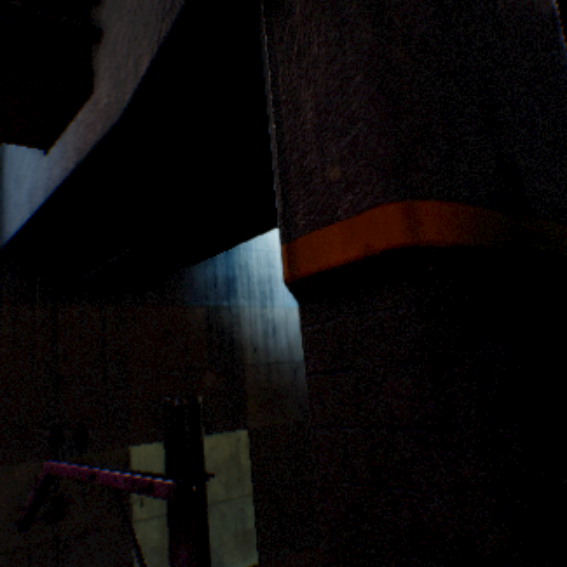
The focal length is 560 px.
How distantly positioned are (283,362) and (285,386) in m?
0.63

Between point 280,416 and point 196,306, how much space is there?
3579 mm

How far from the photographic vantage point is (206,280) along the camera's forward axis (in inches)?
543

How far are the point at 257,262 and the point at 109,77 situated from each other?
28.3 ft

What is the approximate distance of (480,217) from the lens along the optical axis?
4.10 meters

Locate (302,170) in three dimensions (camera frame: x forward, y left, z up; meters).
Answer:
(4.49, -0.15, 0.92)

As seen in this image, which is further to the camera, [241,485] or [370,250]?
[241,485]

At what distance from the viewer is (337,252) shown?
4137 millimetres

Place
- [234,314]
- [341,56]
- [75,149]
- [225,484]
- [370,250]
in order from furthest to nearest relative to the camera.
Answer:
[234,314], [225,484], [75,149], [341,56], [370,250]

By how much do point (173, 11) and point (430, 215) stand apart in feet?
10.8

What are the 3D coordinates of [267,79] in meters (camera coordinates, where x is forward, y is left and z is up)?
(4.93, 0.15, 1.83)

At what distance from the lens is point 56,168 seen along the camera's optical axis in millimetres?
8108

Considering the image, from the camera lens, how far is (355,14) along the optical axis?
13.4 ft

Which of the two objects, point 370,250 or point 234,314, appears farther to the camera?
point 234,314

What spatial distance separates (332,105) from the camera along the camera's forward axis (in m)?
4.24

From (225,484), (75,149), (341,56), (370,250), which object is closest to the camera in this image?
(370,250)

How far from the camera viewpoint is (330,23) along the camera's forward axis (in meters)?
4.28

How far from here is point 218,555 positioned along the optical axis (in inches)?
497

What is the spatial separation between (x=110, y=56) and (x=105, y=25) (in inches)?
20.7

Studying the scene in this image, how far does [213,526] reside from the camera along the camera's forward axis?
12.7 m

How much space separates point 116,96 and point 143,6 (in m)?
1.06

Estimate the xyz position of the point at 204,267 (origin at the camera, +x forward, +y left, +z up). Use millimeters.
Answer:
(13828, 1962, 395)
